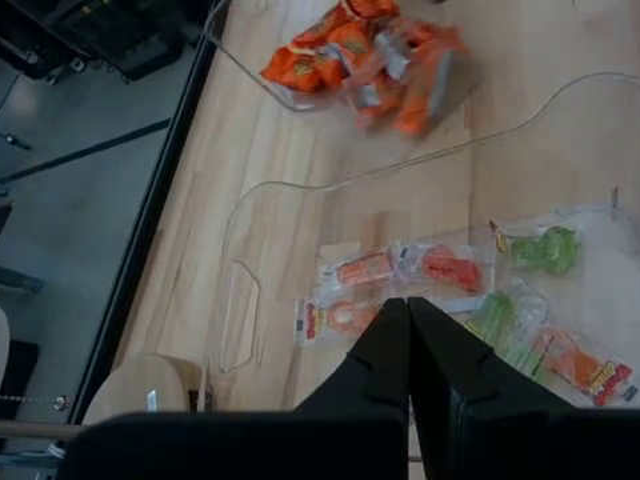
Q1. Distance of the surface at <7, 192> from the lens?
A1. 333.1 centimetres.

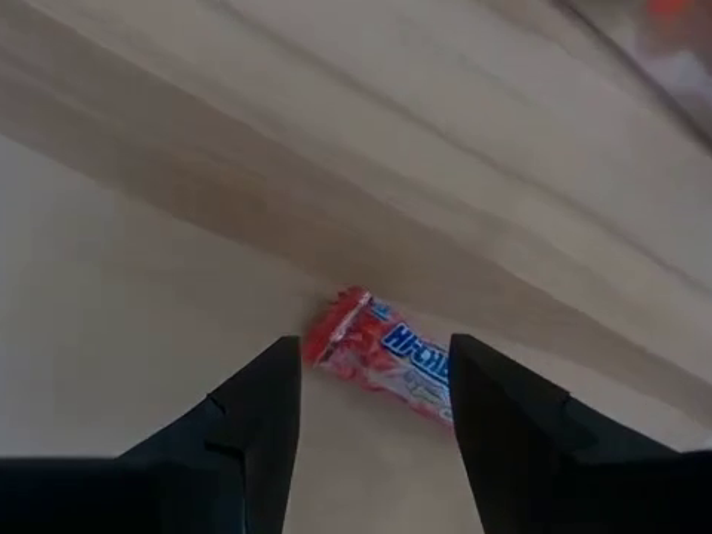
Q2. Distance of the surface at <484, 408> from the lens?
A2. 8.5 centimetres.

